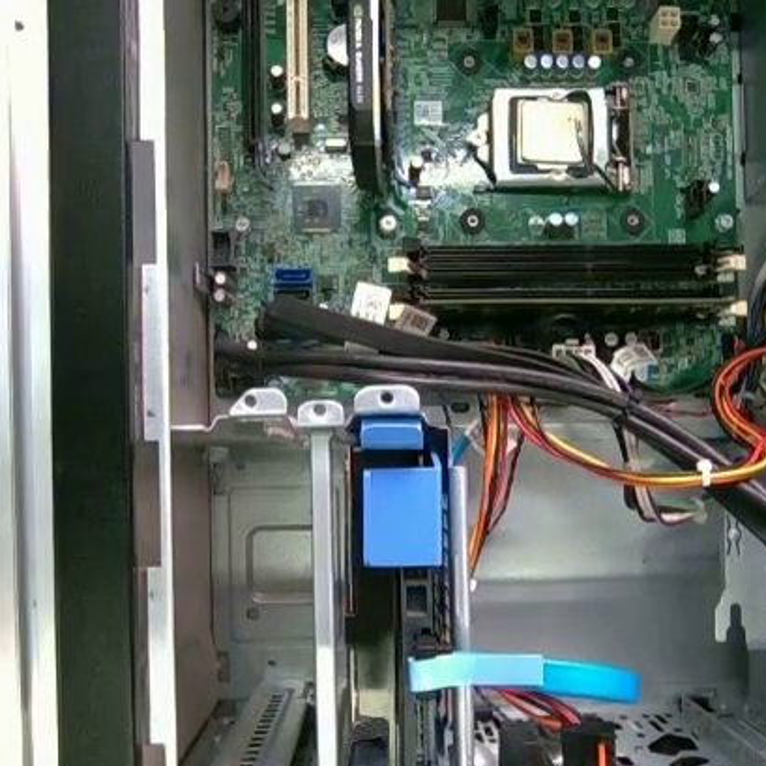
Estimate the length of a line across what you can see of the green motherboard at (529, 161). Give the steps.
Actual size ~ 24.4 cm
Edge pixels: (210, 170), (736, 156)
Apparent size = sqrt((736 - 210)**2 + (170 - 156)**2) = 526 px
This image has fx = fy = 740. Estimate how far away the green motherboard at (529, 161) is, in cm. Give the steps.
Distance from the camera = focal length * actual size / apparent size = 740 * 24.4 / 526 = 34.3 cm
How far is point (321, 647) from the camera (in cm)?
19.9
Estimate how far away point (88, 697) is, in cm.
17.7
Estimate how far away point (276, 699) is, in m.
0.32
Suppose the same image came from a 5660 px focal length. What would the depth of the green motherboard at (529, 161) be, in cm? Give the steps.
Distance from the camera = focal length * actual size / apparent size = 5660 * 24.4 / 526 = 262.6 cm
